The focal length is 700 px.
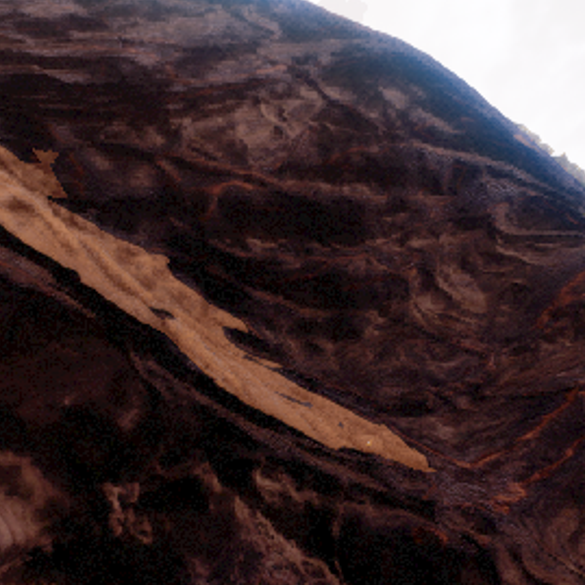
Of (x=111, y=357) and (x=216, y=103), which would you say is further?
(x=216, y=103)

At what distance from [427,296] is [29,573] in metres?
2.64

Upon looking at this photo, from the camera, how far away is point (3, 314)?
5.25 ft

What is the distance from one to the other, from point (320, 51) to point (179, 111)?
1628mm

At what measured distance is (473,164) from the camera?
4682 millimetres

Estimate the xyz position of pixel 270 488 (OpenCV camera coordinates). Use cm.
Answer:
(-5, 47, 165)

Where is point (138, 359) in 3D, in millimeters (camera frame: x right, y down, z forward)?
(-378, 169, 1723)

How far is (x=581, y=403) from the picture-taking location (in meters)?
2.71

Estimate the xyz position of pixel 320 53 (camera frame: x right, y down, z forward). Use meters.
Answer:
(0.22, -1.75, 5.27)

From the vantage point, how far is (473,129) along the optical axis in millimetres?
5075

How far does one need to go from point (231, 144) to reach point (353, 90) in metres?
1.22

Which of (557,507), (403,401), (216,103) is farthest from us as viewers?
(216,103)

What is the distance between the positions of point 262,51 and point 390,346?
2.84 metres

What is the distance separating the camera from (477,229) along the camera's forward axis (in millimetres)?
4140

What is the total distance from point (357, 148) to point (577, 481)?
261 centimetres

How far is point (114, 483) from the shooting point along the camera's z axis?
1.48 metres

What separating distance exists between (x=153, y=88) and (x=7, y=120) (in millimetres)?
1106

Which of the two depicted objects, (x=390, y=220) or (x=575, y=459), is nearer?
(x=575, y=459)

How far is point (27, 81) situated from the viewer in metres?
4.17

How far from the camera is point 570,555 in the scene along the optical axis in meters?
1.92

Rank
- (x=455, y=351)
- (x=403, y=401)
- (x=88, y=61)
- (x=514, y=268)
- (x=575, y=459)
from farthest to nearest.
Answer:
(x=88, y=61), (x=514, y=268), (x=455, y=351), (x=403, y=401), (x=575, y=459)

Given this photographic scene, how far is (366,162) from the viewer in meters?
4.33

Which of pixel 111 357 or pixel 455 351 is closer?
pixel 111 357
